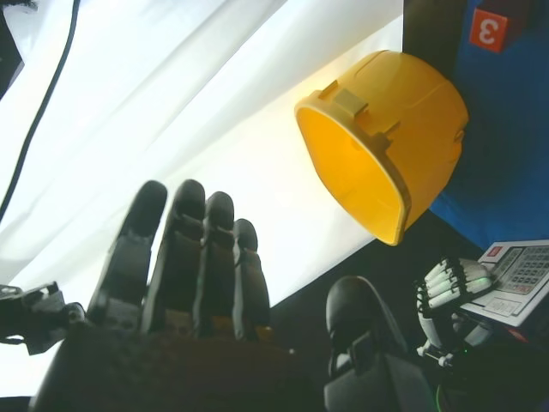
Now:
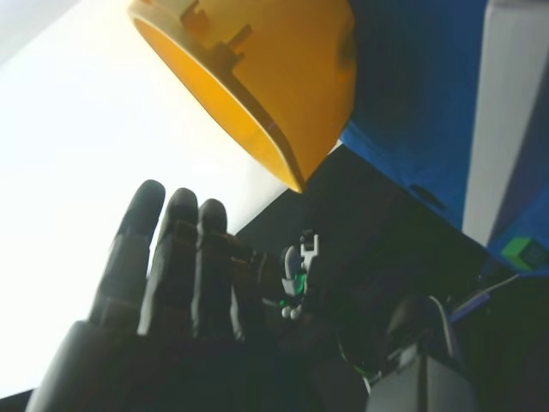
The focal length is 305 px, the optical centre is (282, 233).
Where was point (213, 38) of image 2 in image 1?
[374, 128]
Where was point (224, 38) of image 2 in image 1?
[382, 129]
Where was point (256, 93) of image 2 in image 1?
[400, 169]
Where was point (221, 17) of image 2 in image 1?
[379, 115]
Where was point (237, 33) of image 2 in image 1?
[390, 126]
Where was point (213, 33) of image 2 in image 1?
[374, 125]
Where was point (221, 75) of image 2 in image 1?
[378, 154]
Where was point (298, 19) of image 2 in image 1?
[430, 118]
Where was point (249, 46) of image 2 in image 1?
[397, 136]
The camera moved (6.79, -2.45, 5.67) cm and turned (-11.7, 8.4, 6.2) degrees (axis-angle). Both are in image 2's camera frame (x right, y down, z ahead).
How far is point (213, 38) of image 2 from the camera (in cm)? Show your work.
Match in image 1: (374, 128)
Lens distortion: too large to triangulate
Depth by eye: about 16.8 cm
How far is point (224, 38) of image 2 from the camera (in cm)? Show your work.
Match in image 1: (382, 129)
Lens distortion: too large to triangulate
Depth by eye: about 17.0 cm
